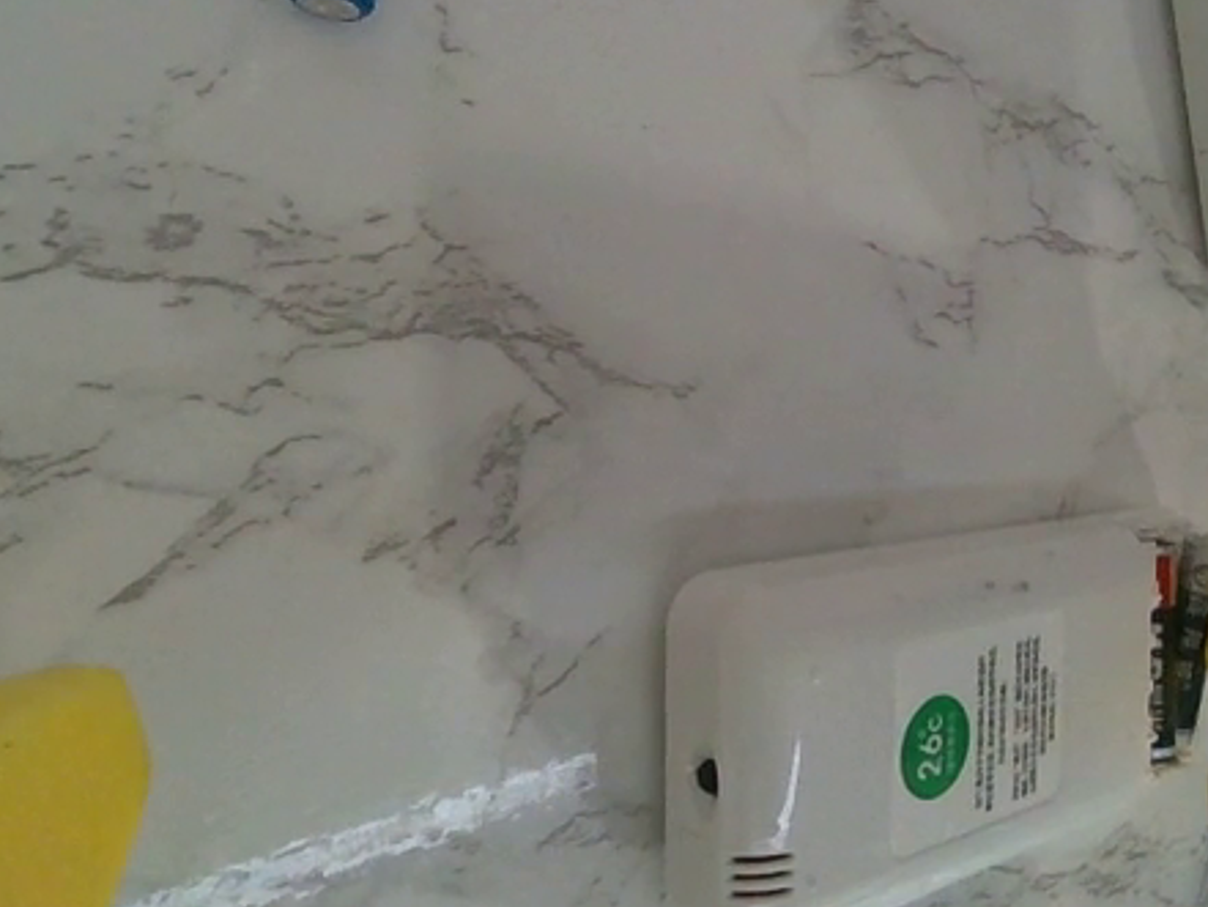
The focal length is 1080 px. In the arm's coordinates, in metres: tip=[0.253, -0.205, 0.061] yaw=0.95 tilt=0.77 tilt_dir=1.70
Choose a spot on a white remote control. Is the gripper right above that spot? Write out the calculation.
White remote control: at (921, 738)
Going straight down, the gripper lands at: (448, 623)
Gap right in the image ≈ 0.067 m
Gap up in the image ≈ -0.021 m
Image right, in the arm's axes = (cos(yaw), sin(yaw)) = (cos(0.95), sin(0.95)) = (0.582, 0.813)
Image up, in the arm's axes = (-sin(yaw), cos(yaw)) = (-0.813, 0.582)
Move = gap right × image right + gap up × image up = 0.067 × (0.582, 0.813) + (-0.021) × (-0.813, 0.582) = (0.056, 0.042) m
Goal = tip + move = (0.253, -0.205) + (0.056, 0.042) = (0.309, -0.163) m
Distance to move = √(0.056² + 0.042²) = 0.070 m
Lined up (within 0.02 m)? 0.070 ≥ 0.02, so no
